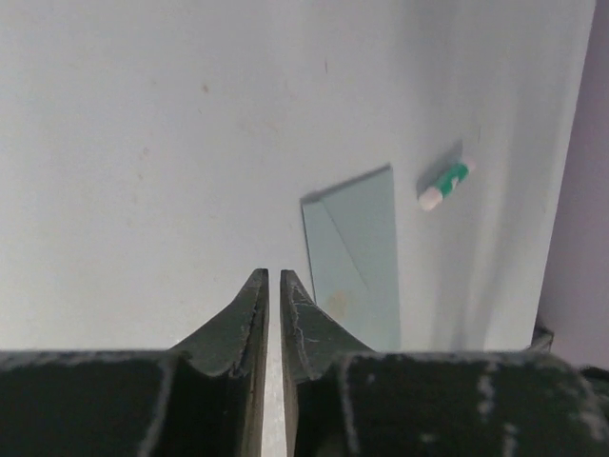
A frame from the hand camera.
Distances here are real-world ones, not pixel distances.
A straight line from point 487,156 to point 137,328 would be 43.3 centimetres long.
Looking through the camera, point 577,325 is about 77.1 centimetres away.
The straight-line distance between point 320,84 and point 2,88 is 21.3 centimetres.
